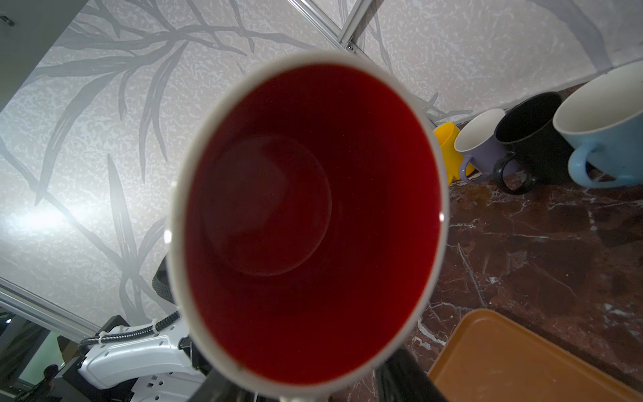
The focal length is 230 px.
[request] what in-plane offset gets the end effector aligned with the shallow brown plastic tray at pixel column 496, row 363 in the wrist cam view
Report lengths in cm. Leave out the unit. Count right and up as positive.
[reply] [+22.2, -19.5]
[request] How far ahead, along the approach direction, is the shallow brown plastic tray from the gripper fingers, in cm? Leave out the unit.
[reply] 9.6
